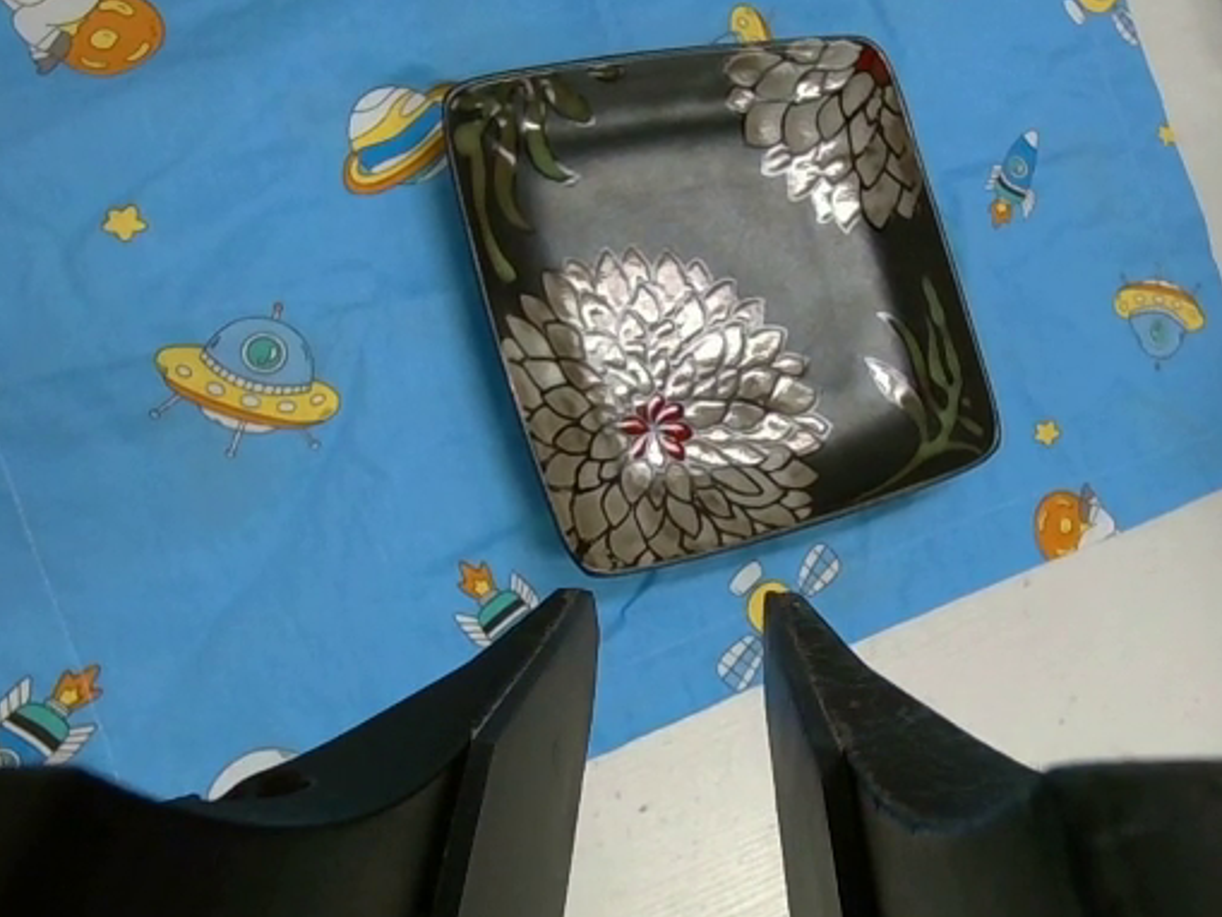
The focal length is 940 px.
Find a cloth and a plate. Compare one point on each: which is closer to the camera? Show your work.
Cloth: at (193, 589), depth ≈ 31.2 cm
Plate: at (721, 286), depth ≈ 37.9 cm
Compare the depths: 31.2 < 37.9
Answer: cloth
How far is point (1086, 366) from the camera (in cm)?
44.5
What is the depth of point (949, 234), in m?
0.42
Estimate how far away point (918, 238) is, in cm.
39.7
